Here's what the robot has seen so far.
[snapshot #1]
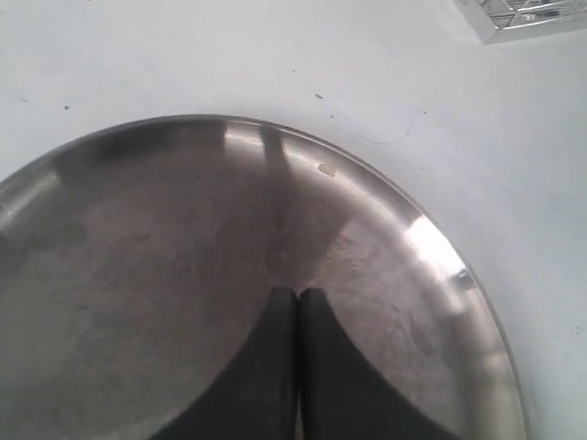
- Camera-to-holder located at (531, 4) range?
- 428 mm.
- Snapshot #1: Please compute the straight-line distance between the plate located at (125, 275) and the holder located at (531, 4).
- 416 mm.
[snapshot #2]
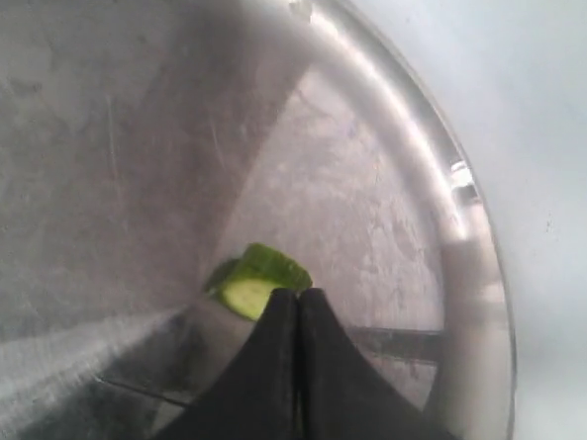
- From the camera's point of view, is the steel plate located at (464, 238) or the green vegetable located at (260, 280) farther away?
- The steel plate.
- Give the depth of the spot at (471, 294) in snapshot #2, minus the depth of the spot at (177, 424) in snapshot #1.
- 146 mm.
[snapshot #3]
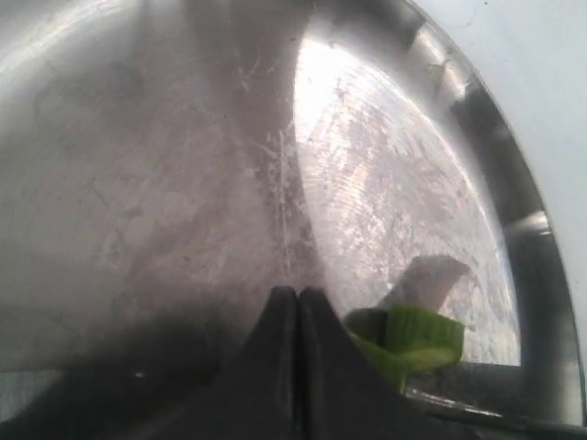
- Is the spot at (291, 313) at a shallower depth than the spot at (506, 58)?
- Yes.
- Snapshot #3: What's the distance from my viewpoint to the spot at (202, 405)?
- 72 mm.
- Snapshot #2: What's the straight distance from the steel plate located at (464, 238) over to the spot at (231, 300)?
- 119 mm.
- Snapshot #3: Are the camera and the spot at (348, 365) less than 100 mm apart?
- Yes.
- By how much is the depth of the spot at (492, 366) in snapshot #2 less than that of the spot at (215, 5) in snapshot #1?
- 115 mm.
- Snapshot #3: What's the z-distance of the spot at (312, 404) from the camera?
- 73 mm.
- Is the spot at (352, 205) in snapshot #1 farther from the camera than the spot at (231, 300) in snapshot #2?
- Yes.
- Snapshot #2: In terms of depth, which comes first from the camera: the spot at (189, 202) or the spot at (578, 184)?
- The spot at (189, 202).
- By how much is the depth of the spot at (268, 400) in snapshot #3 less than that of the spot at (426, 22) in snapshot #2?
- 175 mm.
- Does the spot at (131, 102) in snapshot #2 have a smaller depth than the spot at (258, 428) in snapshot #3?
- No.
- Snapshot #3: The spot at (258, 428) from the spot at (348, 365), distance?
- 23 mm.
